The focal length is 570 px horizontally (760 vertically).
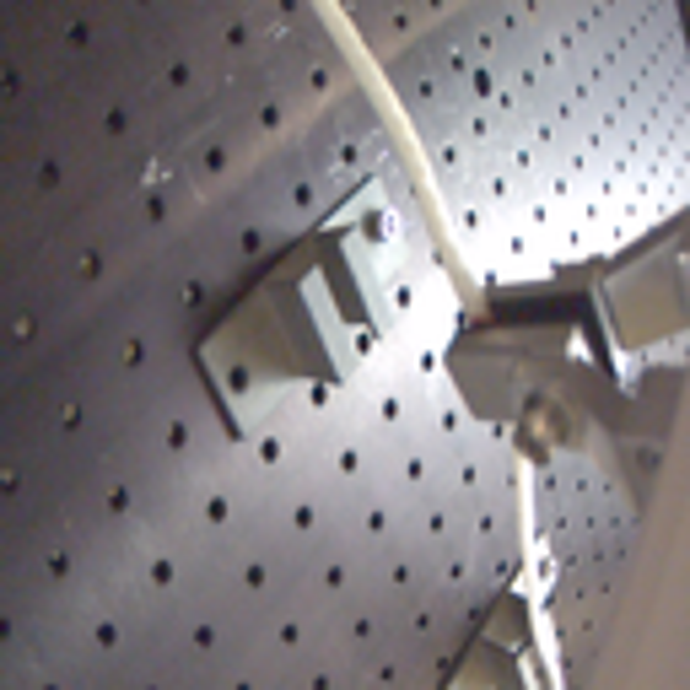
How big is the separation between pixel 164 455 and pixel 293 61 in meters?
0.11

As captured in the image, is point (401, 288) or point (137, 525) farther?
point (401, 288)

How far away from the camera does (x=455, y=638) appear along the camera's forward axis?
258mm

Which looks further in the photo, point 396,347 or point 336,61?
point 396,347

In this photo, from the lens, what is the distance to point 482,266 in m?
0.26

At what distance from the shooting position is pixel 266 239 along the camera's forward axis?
0.19 meters

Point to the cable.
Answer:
(401, 148)

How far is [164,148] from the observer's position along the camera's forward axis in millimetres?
170

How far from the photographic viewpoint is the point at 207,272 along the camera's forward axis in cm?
18.1

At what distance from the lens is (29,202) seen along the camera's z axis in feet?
0.48

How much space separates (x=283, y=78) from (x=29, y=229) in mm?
96

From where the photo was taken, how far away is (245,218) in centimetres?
18.8

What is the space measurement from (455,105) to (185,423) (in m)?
0.16

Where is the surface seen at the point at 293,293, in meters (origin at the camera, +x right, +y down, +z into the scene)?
(-0.017, -0.013, 0.173)

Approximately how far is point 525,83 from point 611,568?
0.808 feet

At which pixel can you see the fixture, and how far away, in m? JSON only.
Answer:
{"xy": [309, 299], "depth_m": 0.171}

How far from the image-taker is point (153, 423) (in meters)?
0.17

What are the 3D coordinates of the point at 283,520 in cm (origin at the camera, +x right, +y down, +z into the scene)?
(-2.4, 4.6, 20.1)

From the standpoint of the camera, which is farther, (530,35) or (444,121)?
(530,35)
